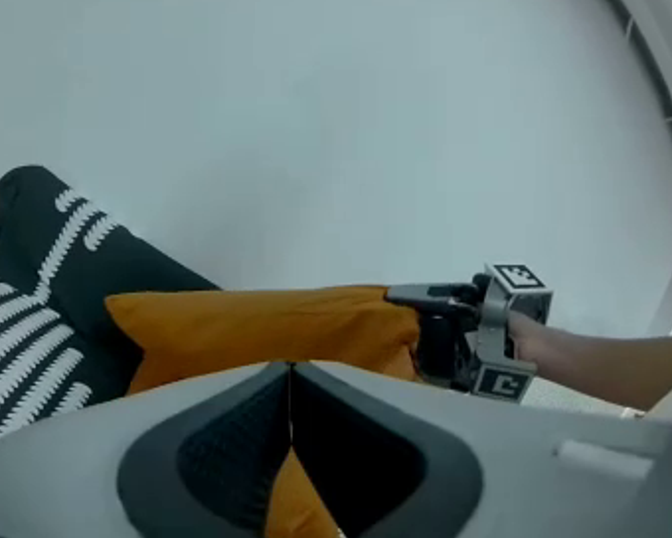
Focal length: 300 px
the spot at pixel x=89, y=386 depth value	53.3 cm.
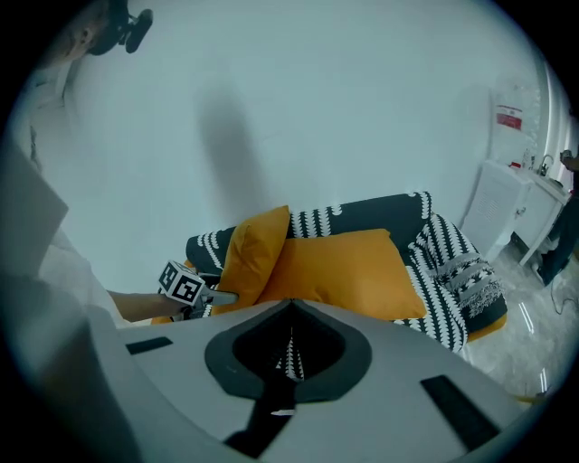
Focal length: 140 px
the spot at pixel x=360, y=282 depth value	34.2 cm.
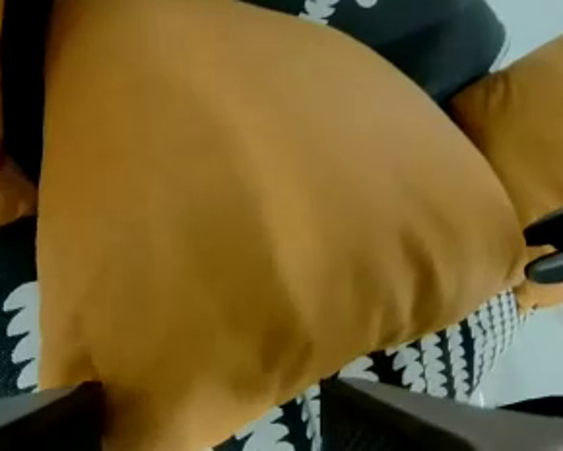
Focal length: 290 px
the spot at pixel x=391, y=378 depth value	27.4 cm.
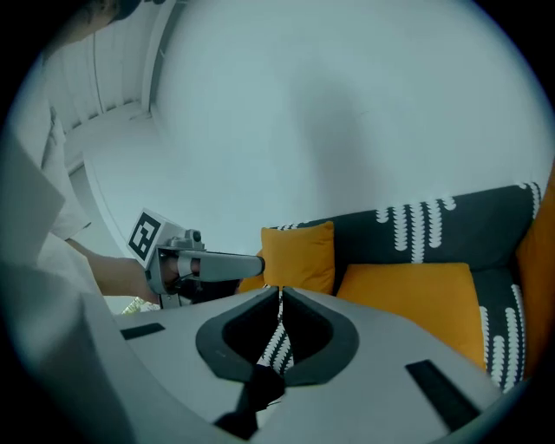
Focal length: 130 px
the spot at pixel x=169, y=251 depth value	12.6 cm.
